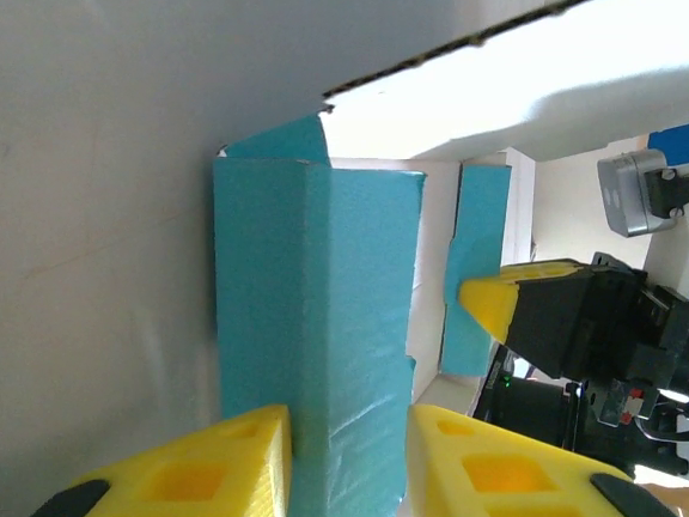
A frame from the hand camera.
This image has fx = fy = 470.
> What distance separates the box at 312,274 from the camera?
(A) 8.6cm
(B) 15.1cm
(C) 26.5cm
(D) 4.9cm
A
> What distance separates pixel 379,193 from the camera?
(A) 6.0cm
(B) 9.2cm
B
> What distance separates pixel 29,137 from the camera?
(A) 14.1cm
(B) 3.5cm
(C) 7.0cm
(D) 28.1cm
C
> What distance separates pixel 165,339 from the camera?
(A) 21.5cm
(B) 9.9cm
B
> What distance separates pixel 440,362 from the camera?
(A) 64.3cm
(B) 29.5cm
B
